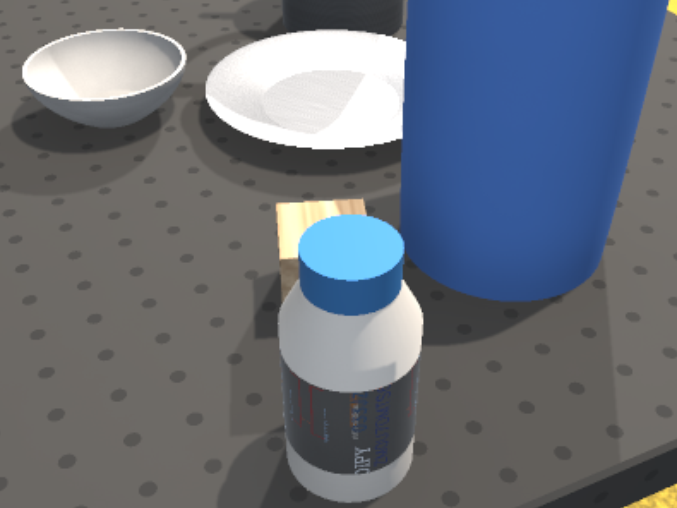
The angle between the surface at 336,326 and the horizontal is 63 deg.
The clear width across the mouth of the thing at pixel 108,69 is 8 cm.
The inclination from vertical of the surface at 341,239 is 90 deg.
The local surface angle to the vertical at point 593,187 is 1 deg.
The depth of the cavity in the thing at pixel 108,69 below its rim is 3 cm.
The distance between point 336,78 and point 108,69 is 13 cm.
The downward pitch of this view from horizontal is 39 deg.
